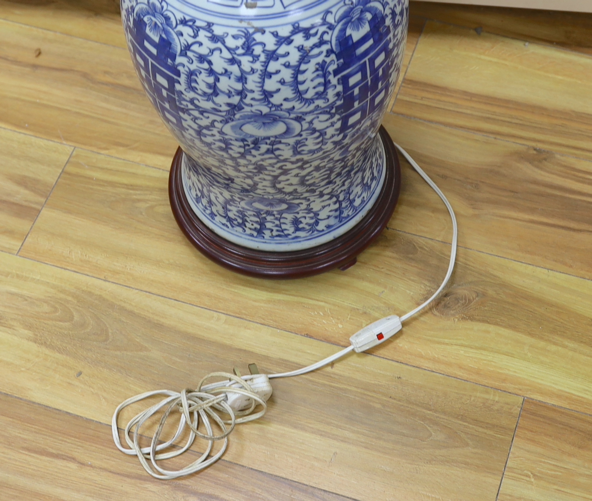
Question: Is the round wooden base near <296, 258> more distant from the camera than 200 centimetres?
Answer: No.

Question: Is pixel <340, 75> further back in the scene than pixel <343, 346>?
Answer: No.

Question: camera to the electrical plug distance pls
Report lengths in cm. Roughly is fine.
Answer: ~103 centimetres.

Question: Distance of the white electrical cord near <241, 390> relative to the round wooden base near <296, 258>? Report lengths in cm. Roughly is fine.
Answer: ~16 centimetres.

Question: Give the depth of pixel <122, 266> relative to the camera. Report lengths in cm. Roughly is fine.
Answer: ~113 centimetres.

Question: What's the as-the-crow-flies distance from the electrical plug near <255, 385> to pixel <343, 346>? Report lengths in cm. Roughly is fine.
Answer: ~11 centimetres.

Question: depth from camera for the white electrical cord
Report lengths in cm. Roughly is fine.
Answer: ~102 centimetres.

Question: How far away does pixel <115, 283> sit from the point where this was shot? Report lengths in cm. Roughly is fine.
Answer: ~112 centimetres.

